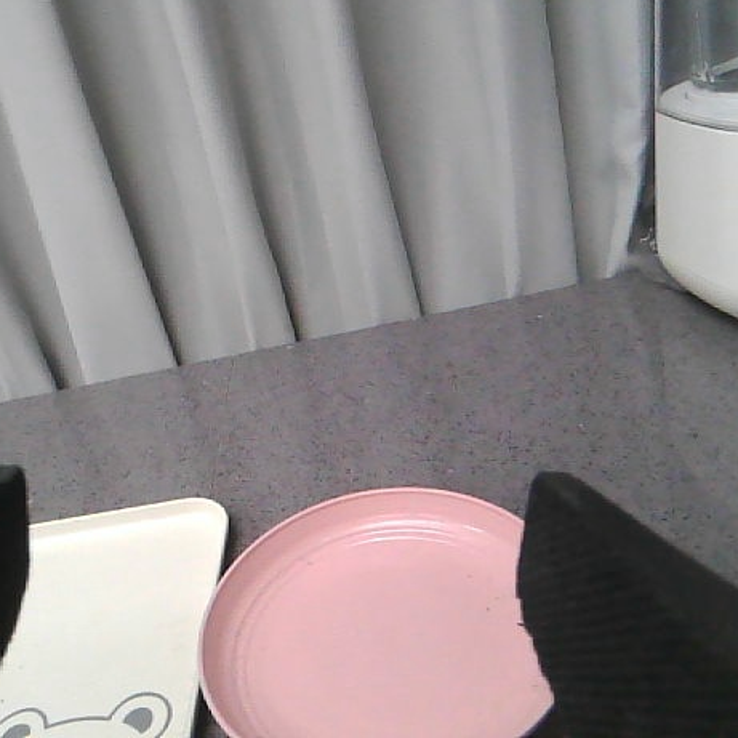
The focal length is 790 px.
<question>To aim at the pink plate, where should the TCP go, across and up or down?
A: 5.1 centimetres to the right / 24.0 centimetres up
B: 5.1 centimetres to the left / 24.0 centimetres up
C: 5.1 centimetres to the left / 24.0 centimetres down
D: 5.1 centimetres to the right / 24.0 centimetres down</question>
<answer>D</answer>
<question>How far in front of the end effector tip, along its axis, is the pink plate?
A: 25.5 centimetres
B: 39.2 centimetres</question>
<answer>A</answer>
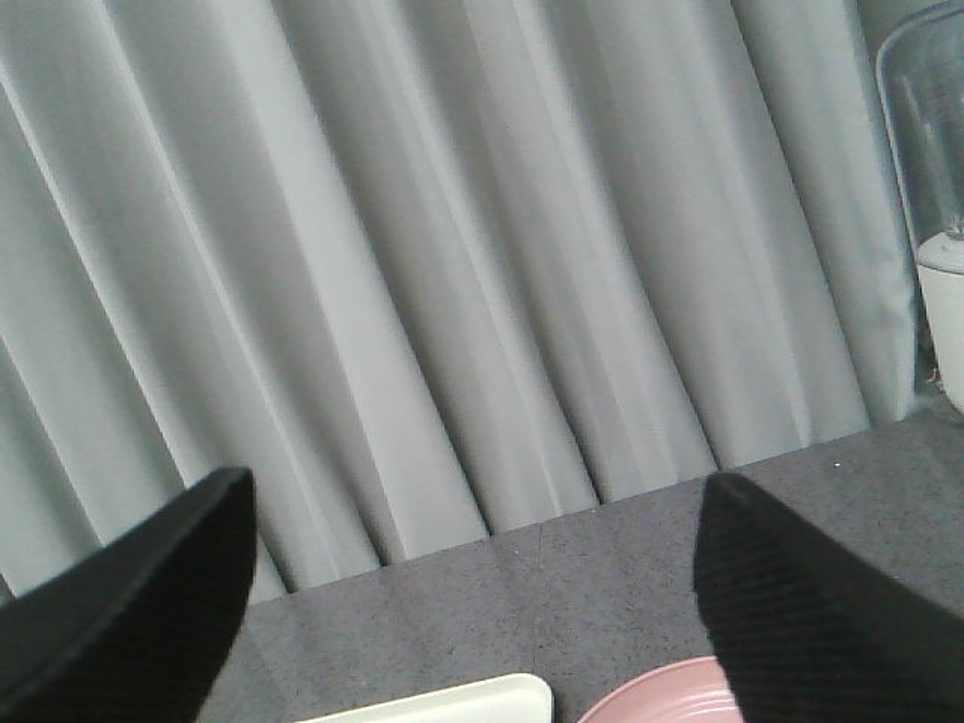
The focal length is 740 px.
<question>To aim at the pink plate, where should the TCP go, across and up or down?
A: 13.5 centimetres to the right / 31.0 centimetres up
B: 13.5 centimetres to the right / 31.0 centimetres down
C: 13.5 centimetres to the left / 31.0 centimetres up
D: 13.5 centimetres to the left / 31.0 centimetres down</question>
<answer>B</answer>
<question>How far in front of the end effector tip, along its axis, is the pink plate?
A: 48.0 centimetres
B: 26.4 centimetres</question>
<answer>B</answer>
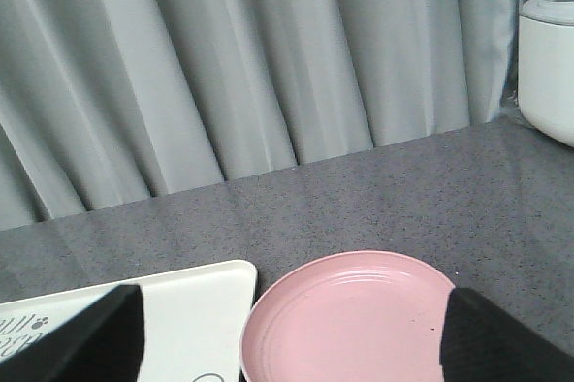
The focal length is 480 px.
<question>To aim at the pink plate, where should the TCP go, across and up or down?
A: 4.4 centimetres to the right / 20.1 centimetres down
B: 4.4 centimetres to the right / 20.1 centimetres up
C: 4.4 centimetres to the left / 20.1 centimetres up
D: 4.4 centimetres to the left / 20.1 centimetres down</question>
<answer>A</answer>
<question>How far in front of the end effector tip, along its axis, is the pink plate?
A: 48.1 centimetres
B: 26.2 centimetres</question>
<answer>B</answer>
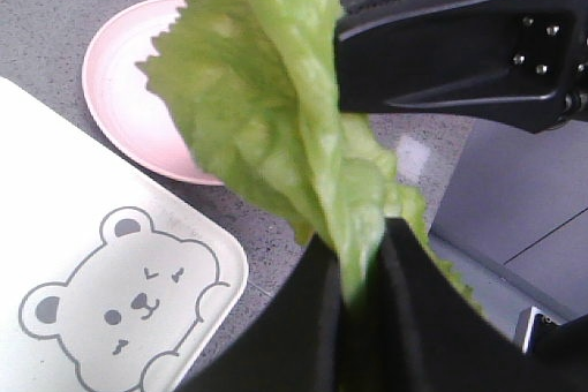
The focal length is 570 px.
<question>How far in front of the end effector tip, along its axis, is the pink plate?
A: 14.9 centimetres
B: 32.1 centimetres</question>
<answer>B</answer>
